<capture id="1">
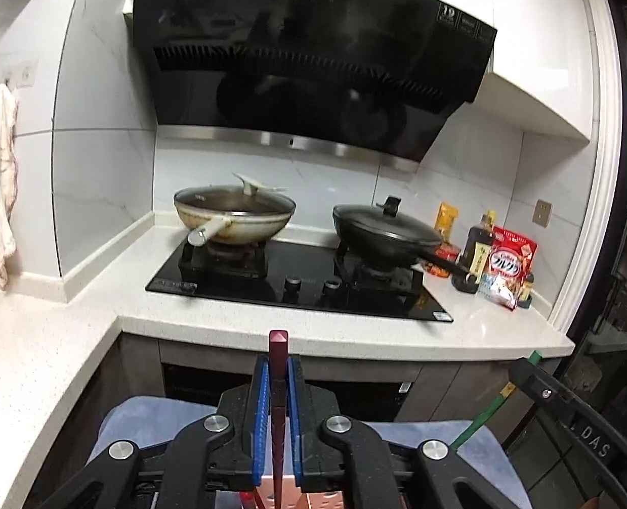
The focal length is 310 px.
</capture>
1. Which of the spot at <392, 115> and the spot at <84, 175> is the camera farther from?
The spot at <392, 115>.
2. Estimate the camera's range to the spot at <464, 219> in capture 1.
119.2 cm.
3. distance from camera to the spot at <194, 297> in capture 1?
63.1 cm.
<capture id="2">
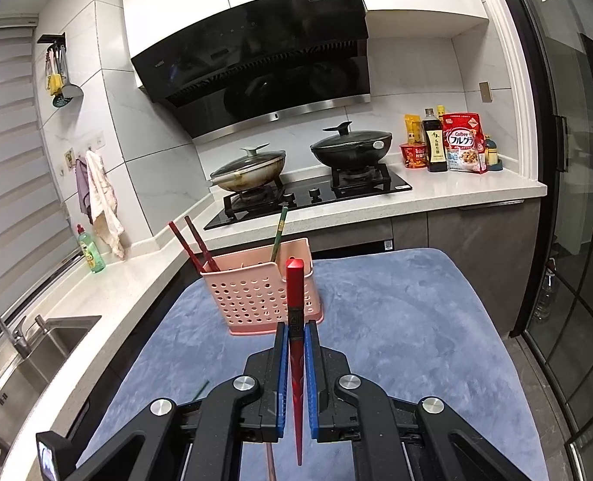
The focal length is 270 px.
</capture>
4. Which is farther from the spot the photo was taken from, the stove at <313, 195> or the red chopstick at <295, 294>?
The stove.
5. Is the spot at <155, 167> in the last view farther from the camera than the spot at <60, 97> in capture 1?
Yes.
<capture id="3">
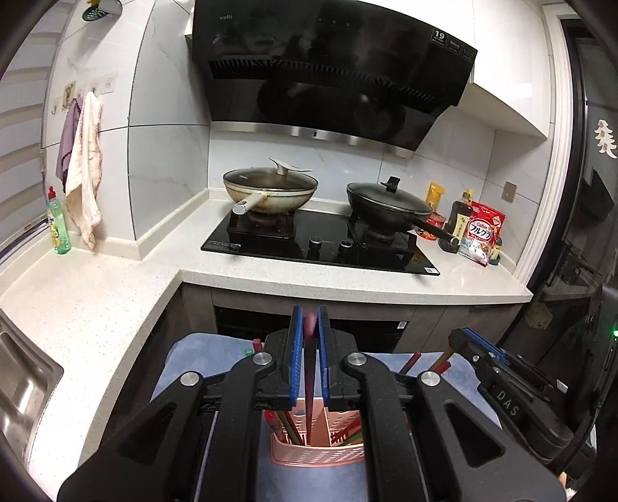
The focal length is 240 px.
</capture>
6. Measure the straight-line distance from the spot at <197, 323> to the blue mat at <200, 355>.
28.2 cm.
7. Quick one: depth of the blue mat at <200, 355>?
39.9 cm.
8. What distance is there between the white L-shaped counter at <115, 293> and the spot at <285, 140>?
86.2 cm.
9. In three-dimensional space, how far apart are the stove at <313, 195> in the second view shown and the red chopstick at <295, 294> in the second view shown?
84.7 cm.
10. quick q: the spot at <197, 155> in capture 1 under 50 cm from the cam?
No.
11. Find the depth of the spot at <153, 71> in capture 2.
80.7 cm.
